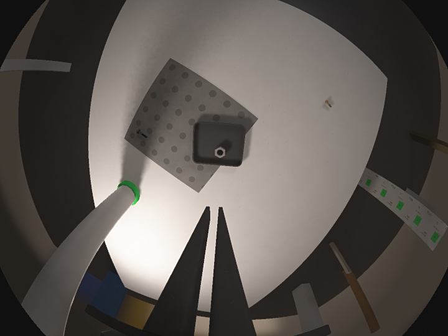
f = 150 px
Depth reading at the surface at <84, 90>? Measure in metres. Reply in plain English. Somewhere near 0.892 m.
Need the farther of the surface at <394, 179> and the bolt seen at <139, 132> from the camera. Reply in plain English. It would be the surface at <394, 179>.
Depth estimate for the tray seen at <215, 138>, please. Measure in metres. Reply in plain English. I'd say 0.390 m.
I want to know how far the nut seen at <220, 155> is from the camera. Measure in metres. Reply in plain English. It's 0.396 m away.
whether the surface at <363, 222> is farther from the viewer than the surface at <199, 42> Yes.
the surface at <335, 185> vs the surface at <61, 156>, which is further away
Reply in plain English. The surface at <61, 156> is further.
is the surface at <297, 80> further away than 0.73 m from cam No.
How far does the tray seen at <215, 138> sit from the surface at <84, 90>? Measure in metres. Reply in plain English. Somewhere around 1.575 m.
